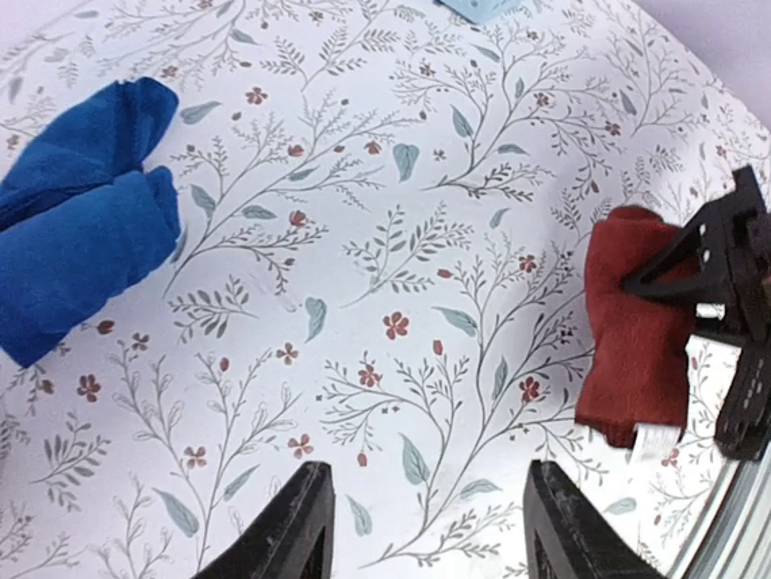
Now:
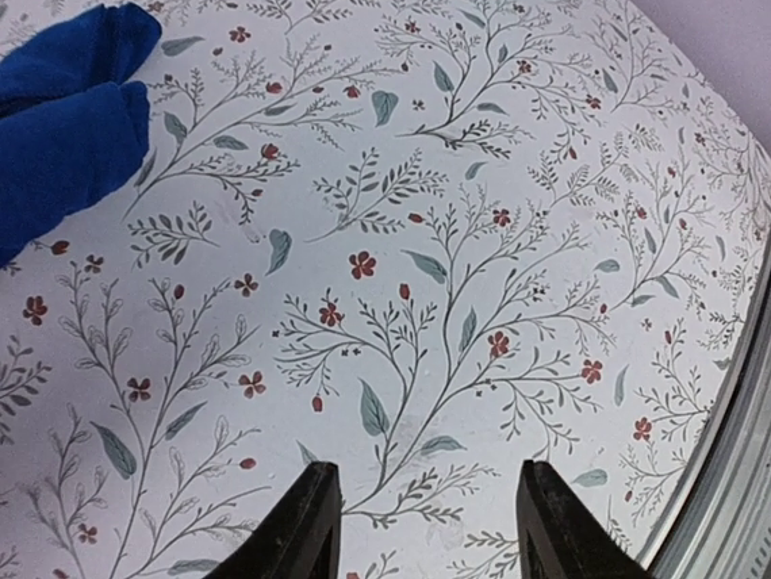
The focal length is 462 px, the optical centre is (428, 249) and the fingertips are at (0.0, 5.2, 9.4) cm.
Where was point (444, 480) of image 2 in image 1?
[482, 520]
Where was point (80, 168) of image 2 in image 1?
[117, 260]
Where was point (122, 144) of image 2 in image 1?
[155, 232]
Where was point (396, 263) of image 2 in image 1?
[428, 320]
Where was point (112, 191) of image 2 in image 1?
[150, 272]
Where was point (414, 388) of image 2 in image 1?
[451, 438]
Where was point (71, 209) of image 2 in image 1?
[112, 294]
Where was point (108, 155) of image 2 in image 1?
[143, 245]
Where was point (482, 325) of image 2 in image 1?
[513, 372]
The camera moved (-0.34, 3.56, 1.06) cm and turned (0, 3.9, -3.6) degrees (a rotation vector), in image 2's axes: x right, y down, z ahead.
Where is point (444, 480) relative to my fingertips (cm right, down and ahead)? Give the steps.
Match in image 1: (482, 520)
Lens distortion: too large to triangulate
Depth ≈ 23.6 cm
Right of the camera ≈ 0.9 cm
Down from the camera ≈ 12.9 cm
From the fingertips = (right, down, depth) - fingertips = (0.9, 12.9, 23.6) - (0.0, 5.2, 9.4) = (0.9, 7.7, 14.2) cm
Would closing now pinch that exact spot? no
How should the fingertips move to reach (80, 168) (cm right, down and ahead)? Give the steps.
Match in image 1: (117, 260)
Lens distortion: too large to triangulate
Depth ≈ 18.7 cm
Right of the camera ≈ -17.8 cm
Down from the camera ≈ -4.1 cm
From the fingertips = (right, down, depth) - fingertips = (-17.8, -4.1, 18.7) - (0.0, 5.2, 9.4) = (-17.8, -9.3, 9.3) cm
Would closing now pinch that exact spot? no
